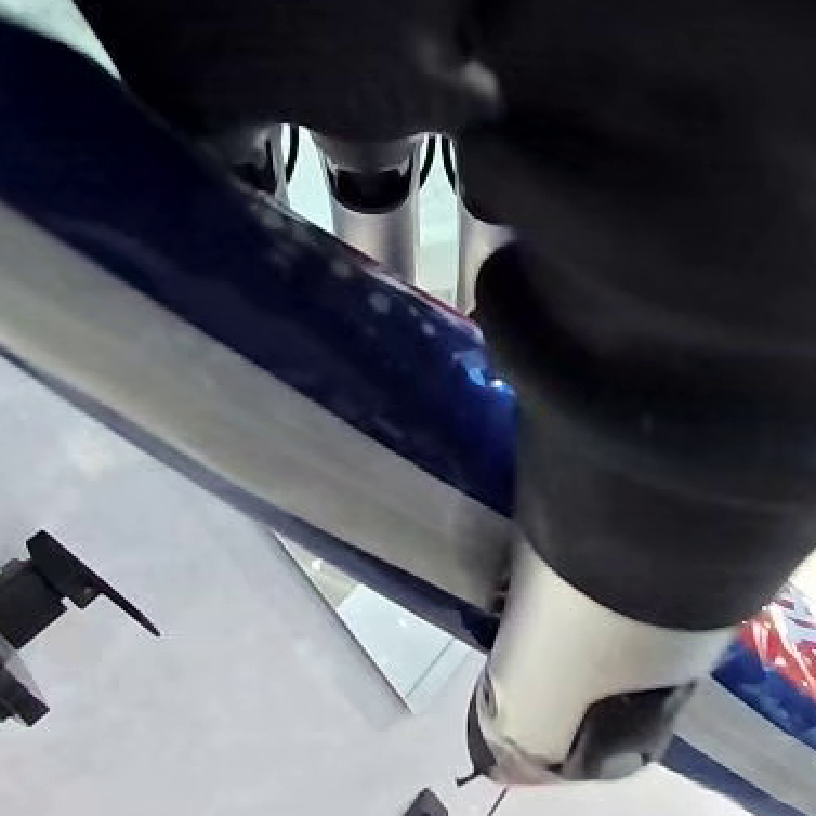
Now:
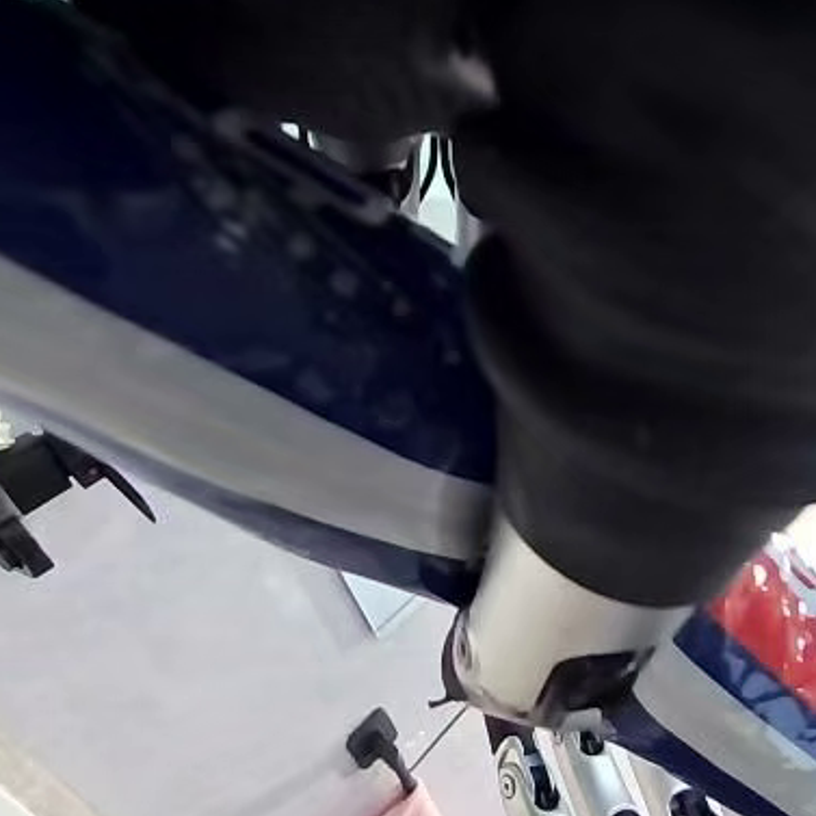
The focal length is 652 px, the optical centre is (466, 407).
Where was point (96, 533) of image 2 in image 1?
[98, 655]
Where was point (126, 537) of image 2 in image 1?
[130, 657]
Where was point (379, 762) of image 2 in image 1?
out of view
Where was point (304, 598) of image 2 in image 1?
[330, 683]
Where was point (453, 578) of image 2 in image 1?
on the gripper
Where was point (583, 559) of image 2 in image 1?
on the gripper
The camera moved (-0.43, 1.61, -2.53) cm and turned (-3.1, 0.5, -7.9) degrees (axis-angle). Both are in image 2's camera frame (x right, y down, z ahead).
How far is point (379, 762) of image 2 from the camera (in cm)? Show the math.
In image 1: out of view, so can't triangulate
Depth ≈ 76.6 cm
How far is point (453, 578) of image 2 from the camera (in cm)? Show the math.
In image 1: it moves with the camera, so can't triangulate
Depth ≈ 9.6 cm
